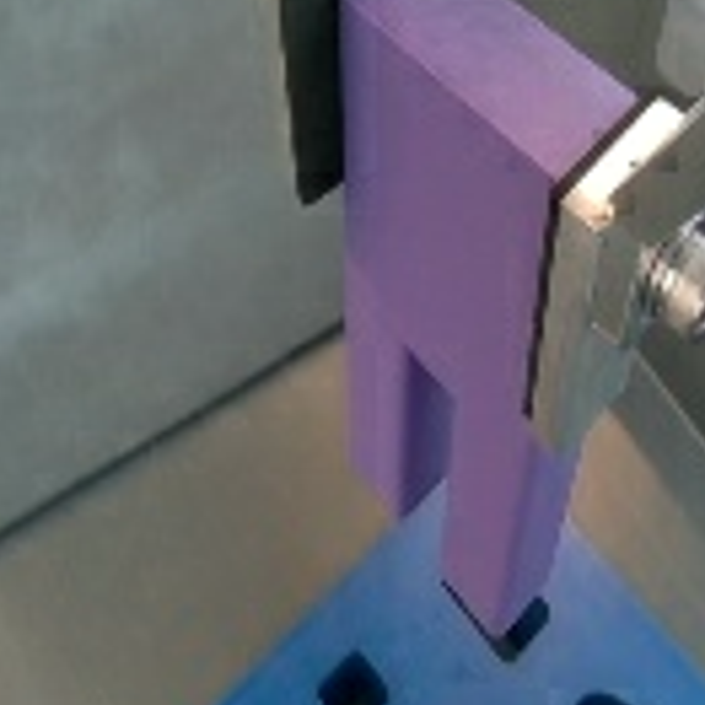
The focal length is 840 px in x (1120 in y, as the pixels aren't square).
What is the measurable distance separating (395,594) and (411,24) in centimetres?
25.2

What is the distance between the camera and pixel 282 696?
1.112ft

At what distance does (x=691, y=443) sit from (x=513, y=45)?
360 millimetres

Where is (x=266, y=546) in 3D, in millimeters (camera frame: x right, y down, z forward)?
(-43, 74, 428)

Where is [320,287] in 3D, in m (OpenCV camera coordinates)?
(-0.018, -0.027, 0.485)

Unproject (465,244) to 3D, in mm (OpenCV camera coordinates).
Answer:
(19, -13, 140)

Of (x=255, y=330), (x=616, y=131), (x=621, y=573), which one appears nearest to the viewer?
(x=616, y=131)

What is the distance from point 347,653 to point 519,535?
0.640 ft

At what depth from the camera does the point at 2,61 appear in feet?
1.416

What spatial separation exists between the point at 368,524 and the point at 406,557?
0.218 ft

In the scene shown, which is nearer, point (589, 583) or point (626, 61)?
point (589, 583)

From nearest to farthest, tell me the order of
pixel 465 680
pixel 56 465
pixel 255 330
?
pixel 465 680
pixel 56 465
pixel 255 330

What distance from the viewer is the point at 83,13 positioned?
443mm

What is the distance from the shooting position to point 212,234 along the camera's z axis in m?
0.464

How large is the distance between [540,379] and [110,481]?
35.6 centimetres

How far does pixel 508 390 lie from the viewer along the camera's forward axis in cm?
14.7

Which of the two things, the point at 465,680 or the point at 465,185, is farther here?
the point at 465,680

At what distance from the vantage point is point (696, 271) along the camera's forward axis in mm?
109

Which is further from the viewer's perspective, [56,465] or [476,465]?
[56,465]

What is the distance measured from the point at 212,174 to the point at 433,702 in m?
0.245

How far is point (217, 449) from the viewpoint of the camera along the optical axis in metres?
0.457

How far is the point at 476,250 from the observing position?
0.139m

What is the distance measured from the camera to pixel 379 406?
192 millimetres
